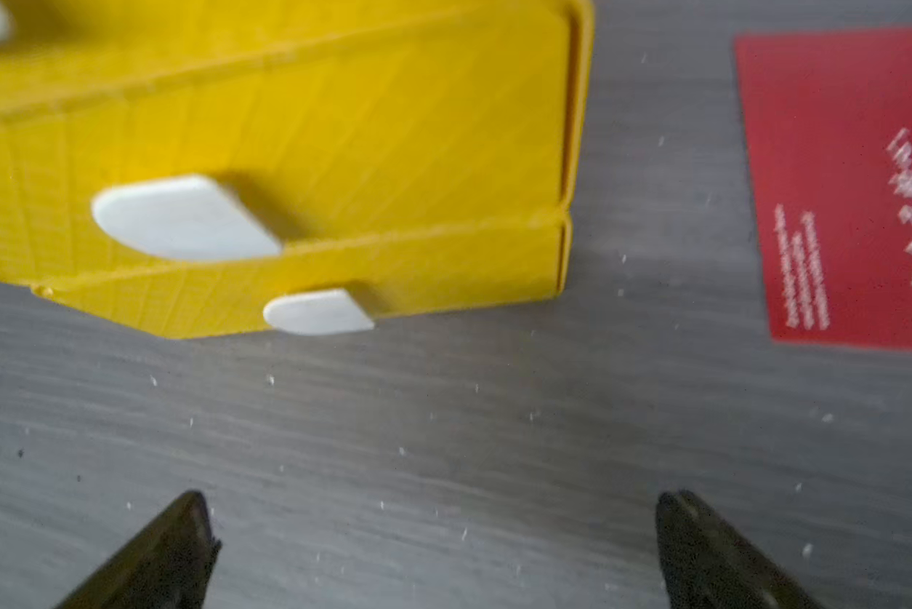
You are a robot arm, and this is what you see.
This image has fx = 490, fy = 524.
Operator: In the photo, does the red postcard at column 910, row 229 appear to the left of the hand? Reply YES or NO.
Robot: NO
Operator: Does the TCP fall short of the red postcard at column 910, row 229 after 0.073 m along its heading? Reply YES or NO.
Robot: YES
